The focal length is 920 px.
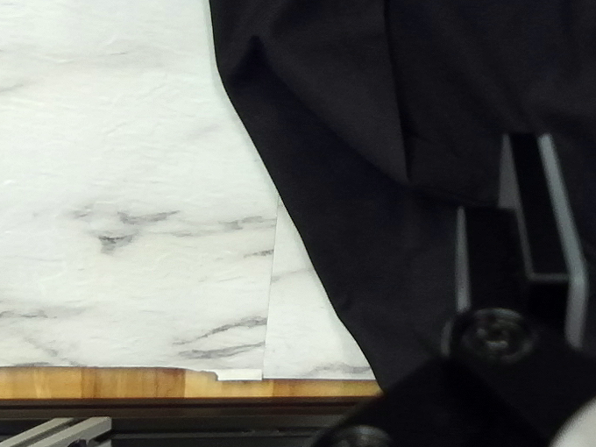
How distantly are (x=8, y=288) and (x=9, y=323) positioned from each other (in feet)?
0.059

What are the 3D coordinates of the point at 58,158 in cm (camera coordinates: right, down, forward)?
(-11.0, -3.1, 44.9)

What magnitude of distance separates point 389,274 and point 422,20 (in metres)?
0.131

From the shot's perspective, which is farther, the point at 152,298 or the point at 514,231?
the point at 152,298

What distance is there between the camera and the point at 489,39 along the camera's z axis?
44.4 cm

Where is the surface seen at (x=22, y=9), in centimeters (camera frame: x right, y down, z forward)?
(-12.2, -9.6, 42.6)

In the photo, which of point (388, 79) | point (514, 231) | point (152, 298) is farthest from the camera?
point (152, 298)

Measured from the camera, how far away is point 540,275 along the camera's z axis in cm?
11.0

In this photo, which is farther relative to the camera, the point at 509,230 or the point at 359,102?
the point at 359,102

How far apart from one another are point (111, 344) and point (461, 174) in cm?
19.4

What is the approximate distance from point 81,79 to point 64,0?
1.43 inches

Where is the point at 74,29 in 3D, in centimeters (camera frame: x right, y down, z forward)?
(-10.0, -8.9, 43.0)

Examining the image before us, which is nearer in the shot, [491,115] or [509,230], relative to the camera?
[509,230]

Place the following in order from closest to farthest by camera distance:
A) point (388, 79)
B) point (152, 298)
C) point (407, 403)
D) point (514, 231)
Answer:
point (407, 403)
point (514, 231)
point (388, 79)
point (152, 298)

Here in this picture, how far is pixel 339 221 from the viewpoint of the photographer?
458 millimetres

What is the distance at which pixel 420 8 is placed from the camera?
43.8 cm

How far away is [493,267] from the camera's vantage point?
0.123 meters

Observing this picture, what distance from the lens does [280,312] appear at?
48.5cm

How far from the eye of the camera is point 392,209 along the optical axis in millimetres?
463

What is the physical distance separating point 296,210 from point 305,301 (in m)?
0.053

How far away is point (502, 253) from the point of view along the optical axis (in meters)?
0.126

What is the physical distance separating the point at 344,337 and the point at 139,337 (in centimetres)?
10.3

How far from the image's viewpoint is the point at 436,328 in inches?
18.87
